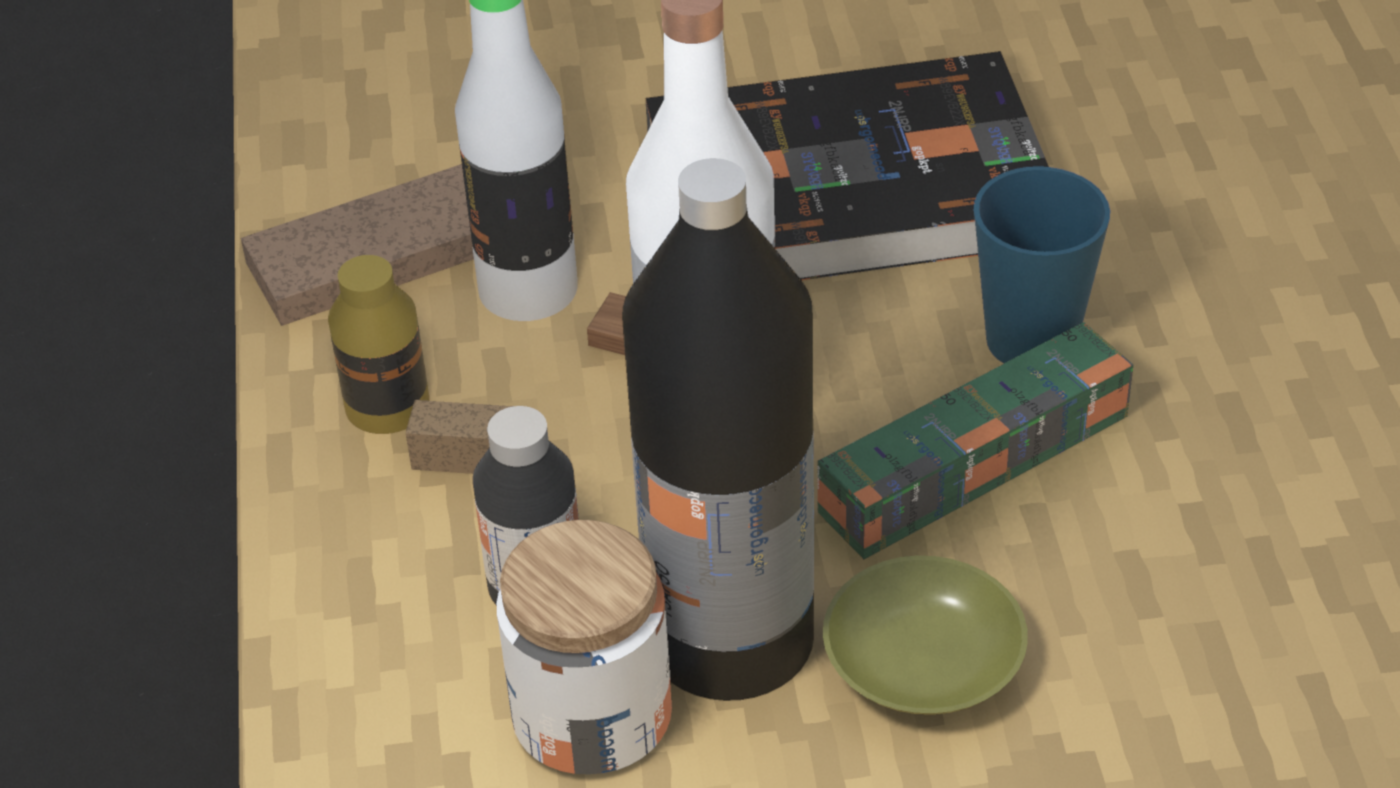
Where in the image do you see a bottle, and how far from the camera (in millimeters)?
(724, 441), 1176 millimeters

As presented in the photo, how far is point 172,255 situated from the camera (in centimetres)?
256.8

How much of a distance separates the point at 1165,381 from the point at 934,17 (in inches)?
14.50

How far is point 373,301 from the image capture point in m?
1.40

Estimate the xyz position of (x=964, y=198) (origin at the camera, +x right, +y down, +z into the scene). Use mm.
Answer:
(159, -118, 1539)

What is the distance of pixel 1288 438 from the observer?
142.9 centimetres

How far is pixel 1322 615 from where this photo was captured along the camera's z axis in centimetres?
133.8

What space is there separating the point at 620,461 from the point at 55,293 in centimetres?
125.7

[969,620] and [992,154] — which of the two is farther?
[992,154]

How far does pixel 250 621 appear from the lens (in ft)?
4.46

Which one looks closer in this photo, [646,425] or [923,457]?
[646,425]

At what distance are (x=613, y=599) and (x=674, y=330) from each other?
14.8 cm

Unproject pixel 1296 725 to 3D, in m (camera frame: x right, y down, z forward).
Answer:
(0.300, 0.167, 1.288)

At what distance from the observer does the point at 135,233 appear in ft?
8.51

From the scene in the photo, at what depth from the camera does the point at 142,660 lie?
219.5 cm

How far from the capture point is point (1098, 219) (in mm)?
1433

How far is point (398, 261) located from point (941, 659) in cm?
42.9

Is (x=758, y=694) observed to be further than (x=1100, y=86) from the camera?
No
